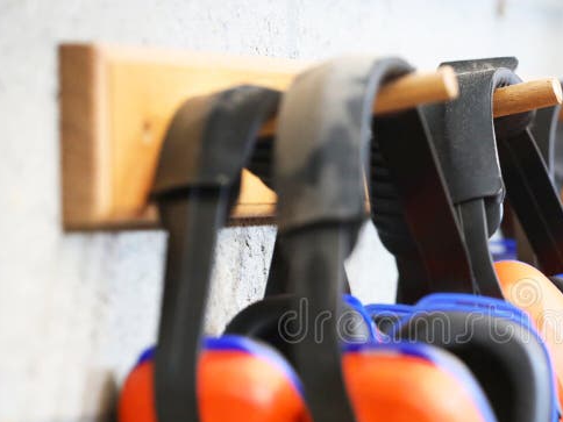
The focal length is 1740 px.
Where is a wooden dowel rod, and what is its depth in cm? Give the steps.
Pixel: (406, 92)
Endpoints: (259, 134), (455, 80)
Size in pixels = sqrt((455 - 259)^2 + (134 - 80)^2) = 203 px
Actual size ≈ 7.8 cm
Distance = focal length * actual size / size in pixels = 1740 * 7.8 / 203 = 66.9 cm
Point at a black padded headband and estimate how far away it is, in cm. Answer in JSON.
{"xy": [319, 274], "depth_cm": 62.9}
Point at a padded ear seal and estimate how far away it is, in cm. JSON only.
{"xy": [503, 387], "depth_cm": 69.6}
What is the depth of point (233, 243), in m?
0.78
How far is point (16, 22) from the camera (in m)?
0.65
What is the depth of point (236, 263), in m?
0.79
